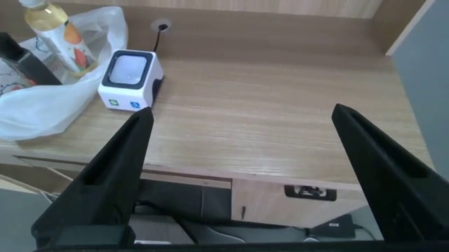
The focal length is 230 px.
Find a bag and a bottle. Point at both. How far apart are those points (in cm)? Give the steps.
Bag: at (41, 108), depth ≈ 40.1 cm
Bottle: at (45, 17), depth ≈ 41.3 cm
Gap in the image plane ≈ 16.8 cm
Depth gap = 41.3 − 40.1 = 1.2 cm
Distance = √(gap in the image plane² + depth gap²) = √(16.8² + 1.2²) = 16.8 cm
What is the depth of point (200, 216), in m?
1.033
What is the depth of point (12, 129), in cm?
40.7
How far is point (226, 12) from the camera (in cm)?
65.4
